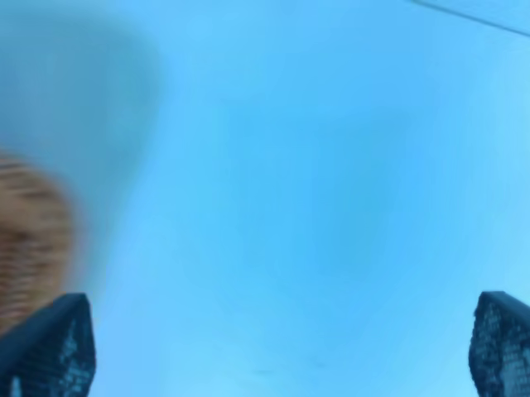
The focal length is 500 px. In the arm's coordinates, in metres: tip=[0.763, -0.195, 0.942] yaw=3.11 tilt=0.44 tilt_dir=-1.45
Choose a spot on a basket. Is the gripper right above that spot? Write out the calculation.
Basket: at (29, 240)
Going straight down, the gripper lands at: (282, 259)
Offset right in the image ≈ -0.145 m
Offset up in the image ≈ 0.012 m
Image right, in the arm's axes = (cos(yaw), sin(yaw)) = (cos(3.11), sin(3.11)) = (-1.000, 0.032)
Image up, in the arm's axes = (-sin(yaw), cos(yaw)) = (-0.032, -1.000)
Move = offset right × image right + offset up × image up = -0.145 × (-1.000, 0.032) + 0.012 × (-0.032, -1.000) = (0.145, -0.017) m
New position = tip + move = (0.763, -0.195) + (0.145, -0.017) = (0.908, -0.212) m
Distance to move = √(0.145² + (-0.017)²) = 0.146 m
Lined up (within 0.02 m)? 0.146 ≥ 0.02, so no
